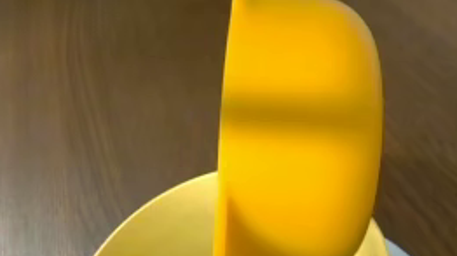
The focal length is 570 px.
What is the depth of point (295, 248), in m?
0.101
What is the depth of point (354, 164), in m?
0.100
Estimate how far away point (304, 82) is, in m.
0.100
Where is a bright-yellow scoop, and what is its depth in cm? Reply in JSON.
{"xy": [304, 87], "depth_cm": 10.0}
